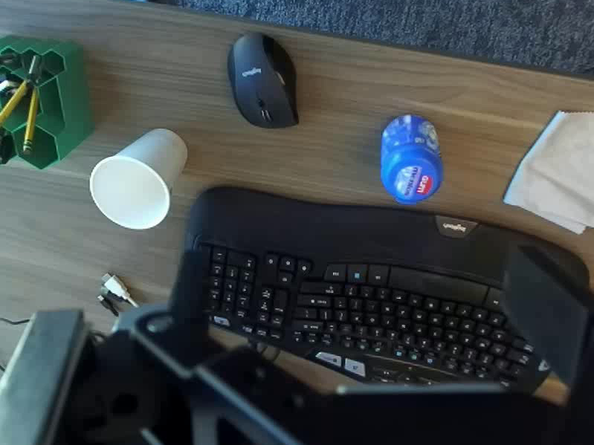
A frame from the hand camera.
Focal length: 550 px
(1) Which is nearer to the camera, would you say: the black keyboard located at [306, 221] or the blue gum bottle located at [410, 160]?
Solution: blue gum bottle
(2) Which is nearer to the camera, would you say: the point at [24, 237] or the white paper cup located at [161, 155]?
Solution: white paper cup located at [161, 155]
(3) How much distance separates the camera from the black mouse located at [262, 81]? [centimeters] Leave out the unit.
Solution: 54.4
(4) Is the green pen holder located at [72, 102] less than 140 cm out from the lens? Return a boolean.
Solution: true
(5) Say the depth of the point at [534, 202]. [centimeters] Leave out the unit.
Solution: 60.4
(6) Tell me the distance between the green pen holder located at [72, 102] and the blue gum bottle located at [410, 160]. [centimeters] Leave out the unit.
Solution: 37.2
